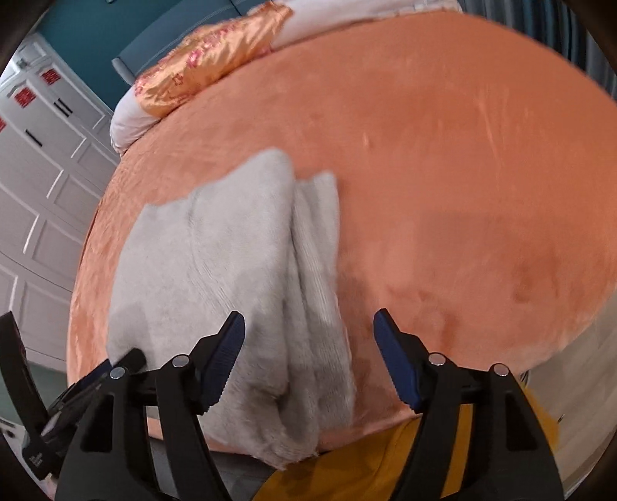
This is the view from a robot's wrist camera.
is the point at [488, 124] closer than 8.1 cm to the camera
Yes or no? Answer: no
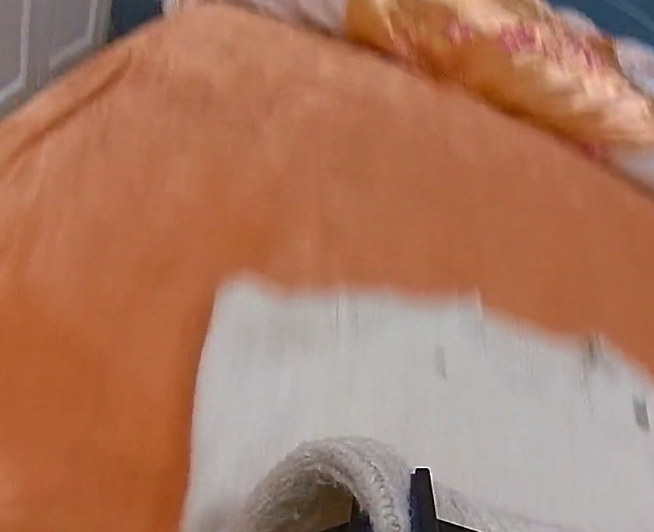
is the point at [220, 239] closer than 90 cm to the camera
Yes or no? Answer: yes
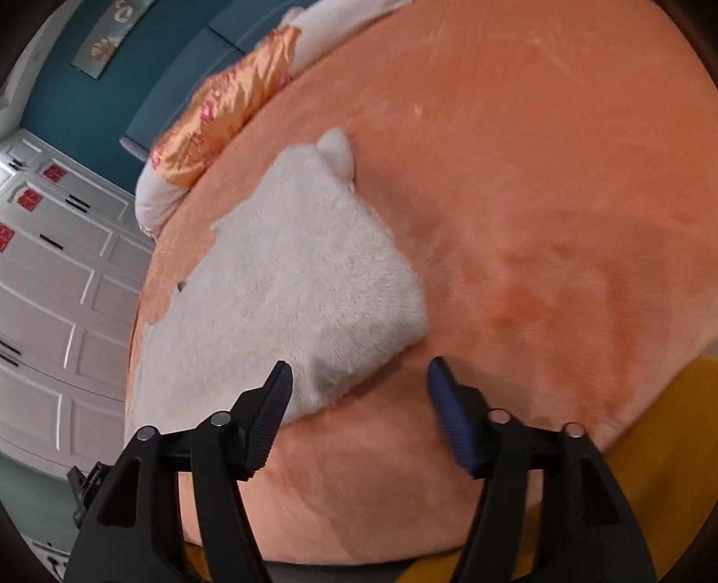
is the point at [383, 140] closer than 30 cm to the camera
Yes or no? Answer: yes
